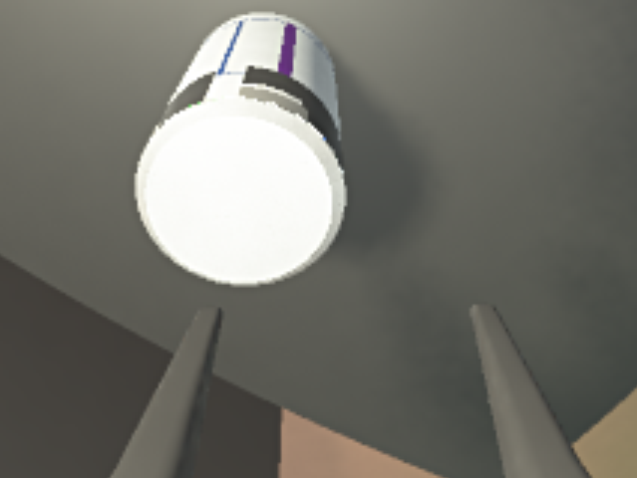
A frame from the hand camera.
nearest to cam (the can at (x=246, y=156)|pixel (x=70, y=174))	The can at (x=246, y=156).
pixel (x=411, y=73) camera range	31.3 cm.
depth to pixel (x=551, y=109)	32.3 cm.
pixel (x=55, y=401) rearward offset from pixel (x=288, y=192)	51.6 cm.
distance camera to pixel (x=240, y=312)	38.5 cm.
